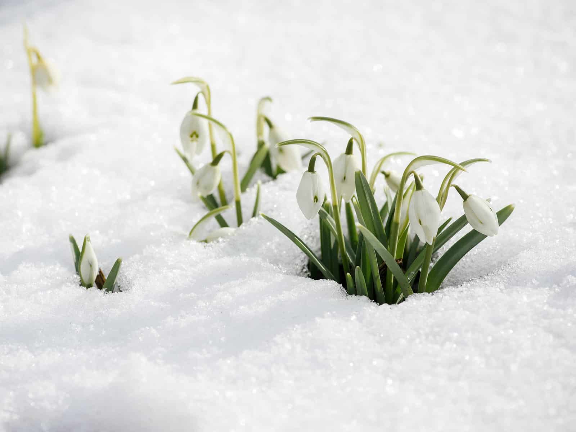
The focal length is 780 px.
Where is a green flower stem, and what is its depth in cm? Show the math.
Pixel: (399, 203)
Edge pixels: (386, 288), (428, 155)
Span in pixels = sqrt((428 - 386)^2 + (288 - 155)^2) = 139 px
Actual span ≈ 6.2 cm
Distance from the camera = focal length * actual span / span in pixels = 780 * 6.2 / 139 = 34.8 cm
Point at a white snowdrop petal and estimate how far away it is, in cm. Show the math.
Pixel: (310, 194)
Edge pixels: (309, 219), (311, 172)
Span in pixels = sqrt((311 - 309)^2 + (219 - 172)^2) = 47 px
Actual span ≈ 2.0 cm
Distance from the camera = focal length * actual span / span in pixels = 780 * 2.0 / 47 = 33.2 cm
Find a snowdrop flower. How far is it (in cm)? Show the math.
Pixel: (424, 213)
Edge pixels: (416, 174), (429, 244)
Span in pixels = sqrt((429 - 416)^2 + (244 - 174)^2) = 71 px
Actual span ≈ 3.0 cm
Distance from the camera = focal length * actual span / span in pixels = 780 * 3.0 / 71 = 33.0 cm
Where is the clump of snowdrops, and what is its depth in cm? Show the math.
Pixel: (386, 222)
Edge pixels: (262, 215), (497, 233)
Span in pixels = sqrt((497 - 262)^2 + (233 - 215)^2) = 236 px
Actual span ≈ 10.9 cm
Distance from the camera = focal length * actual span / span in pixels = 780 * 10.9 / 236 = 36.0 cm
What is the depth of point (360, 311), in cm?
35.0
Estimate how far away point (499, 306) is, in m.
0.343
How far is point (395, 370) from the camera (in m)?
0.318
